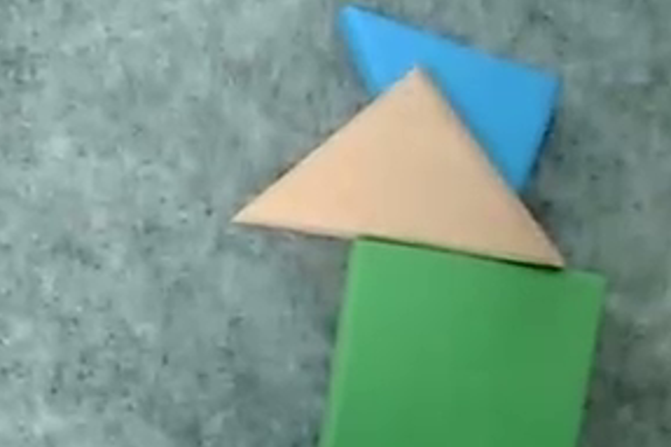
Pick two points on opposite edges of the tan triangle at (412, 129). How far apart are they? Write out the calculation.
Actual size ≈ 2.2 cm
Edges: (398, 239), (421, 70)
Apparent size = √((421 − 398)² + (239 − 70)²) = 171 px
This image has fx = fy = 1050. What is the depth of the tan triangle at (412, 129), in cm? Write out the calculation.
Depth = focal length × actual size ÷ apparent size = 1050 × 2.2 ÷ 171 = 13.5 cm
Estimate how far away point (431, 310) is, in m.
0.134
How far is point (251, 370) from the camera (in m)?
0.148
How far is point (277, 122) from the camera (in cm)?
15.0
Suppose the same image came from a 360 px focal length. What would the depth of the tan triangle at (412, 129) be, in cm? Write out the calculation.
Depth = focal length × actual size ÷ apparent size = 360 × 2.2 ÷ 171 = 4.6 cm
